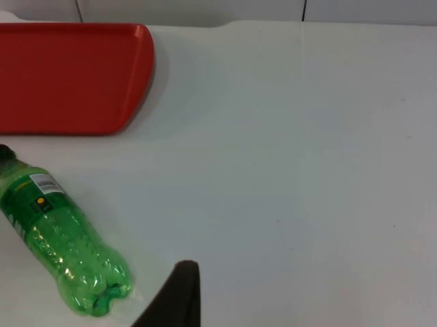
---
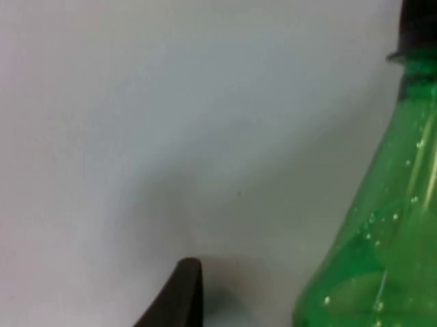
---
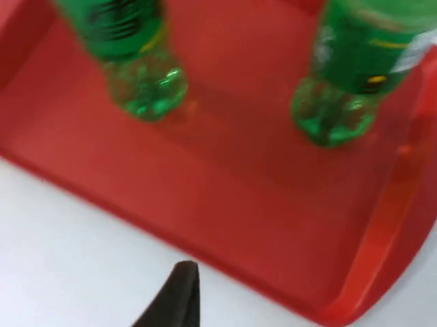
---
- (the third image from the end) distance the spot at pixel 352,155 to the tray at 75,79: 40.8 cm
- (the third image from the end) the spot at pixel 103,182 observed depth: 49.8 cm
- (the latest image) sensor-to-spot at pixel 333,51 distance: 23.5 cm
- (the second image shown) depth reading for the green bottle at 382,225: 11.0 cm
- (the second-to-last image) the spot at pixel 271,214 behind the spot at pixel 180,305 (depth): 2.9 cm
